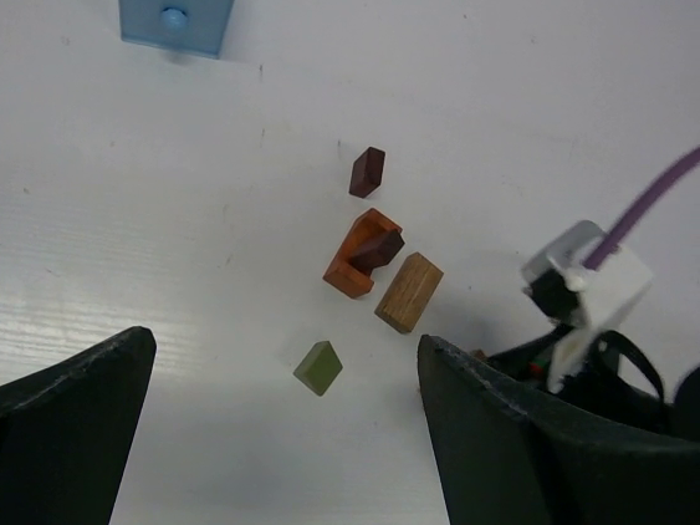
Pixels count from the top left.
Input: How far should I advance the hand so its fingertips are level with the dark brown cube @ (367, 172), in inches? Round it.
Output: 9
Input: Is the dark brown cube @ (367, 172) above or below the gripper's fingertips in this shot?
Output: Above
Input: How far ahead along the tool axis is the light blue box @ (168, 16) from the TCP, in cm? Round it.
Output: 27
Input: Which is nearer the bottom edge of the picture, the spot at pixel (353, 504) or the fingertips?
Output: The spot at pixel (353, 504)
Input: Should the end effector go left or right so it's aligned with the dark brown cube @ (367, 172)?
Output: right
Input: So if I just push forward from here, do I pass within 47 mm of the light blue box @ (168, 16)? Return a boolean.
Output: False
